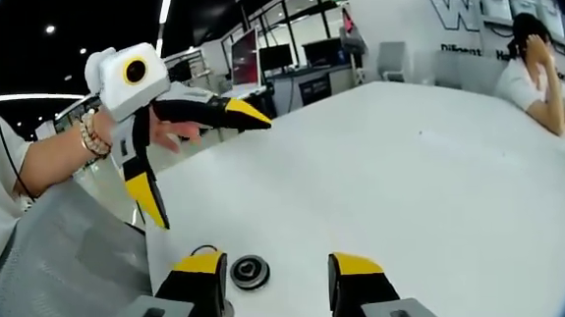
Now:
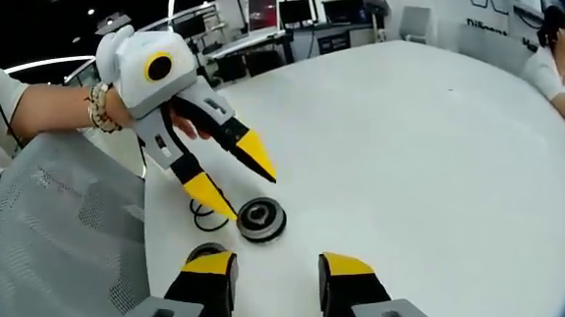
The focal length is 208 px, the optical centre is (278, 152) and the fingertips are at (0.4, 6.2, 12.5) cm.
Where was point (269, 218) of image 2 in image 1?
[256, 271]
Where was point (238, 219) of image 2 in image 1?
[230, 271]
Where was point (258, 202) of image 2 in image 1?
[247, 259]
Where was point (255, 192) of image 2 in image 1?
[244, 247]
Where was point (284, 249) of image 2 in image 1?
[270, 294]
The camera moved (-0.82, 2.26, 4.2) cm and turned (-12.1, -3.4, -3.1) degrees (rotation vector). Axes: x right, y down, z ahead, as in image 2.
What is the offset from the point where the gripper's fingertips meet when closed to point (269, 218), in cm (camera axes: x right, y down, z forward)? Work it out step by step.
Same point in image 1: (256, 271)
Lens distortion: too large to triangulate
Estimated depth ≈ 16.4 cm
Right of the camera ≈ -0.7 cm
Down from the camera ≈ 5.4 cm
From the fingertips = (right, down, depth) - fingertips = (-0.7, 5.4, 16.4) - (0.4, 6.2, 12.5) = (-1.1, -0.8, 3.9) cm
Is that point where the fingertips would close? no
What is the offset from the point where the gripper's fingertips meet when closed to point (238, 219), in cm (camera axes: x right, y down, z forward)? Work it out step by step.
Same point in image 1: (230, 271)
Lens distortion: too large to triangulate
Estimated depth ≈ 17.1 cm
Right of the camera ≈ -3.4 cm
Down from the camera ≈ 5.7 cm
From the fingertips = (right, down, depth) - fingertips = (-3.4, 5.7, 17.1) - (0.4, 6.2, 12.5) = (-3.8, -0.5, 4.6) cm
Is that point where the fingertips would close? no
